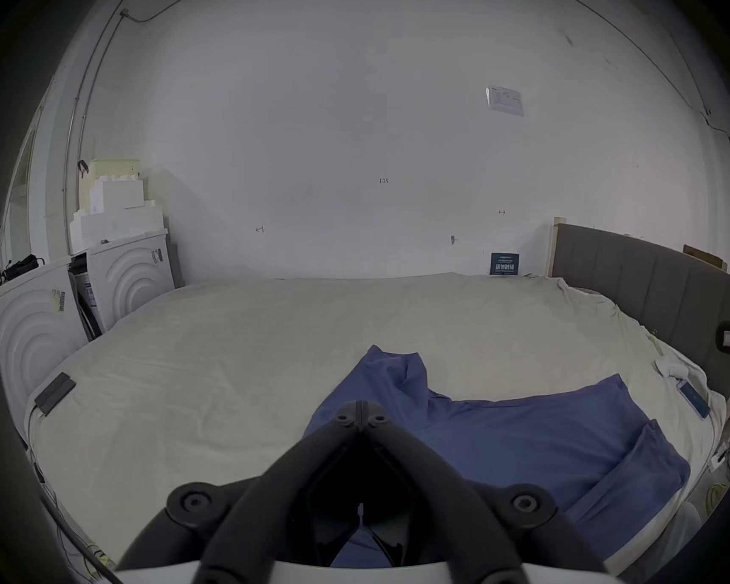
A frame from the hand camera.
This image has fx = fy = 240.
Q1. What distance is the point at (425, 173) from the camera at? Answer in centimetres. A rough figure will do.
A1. 104

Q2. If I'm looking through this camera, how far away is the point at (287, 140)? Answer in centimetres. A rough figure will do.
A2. 100

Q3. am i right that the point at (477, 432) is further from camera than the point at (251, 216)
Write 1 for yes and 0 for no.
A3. 0

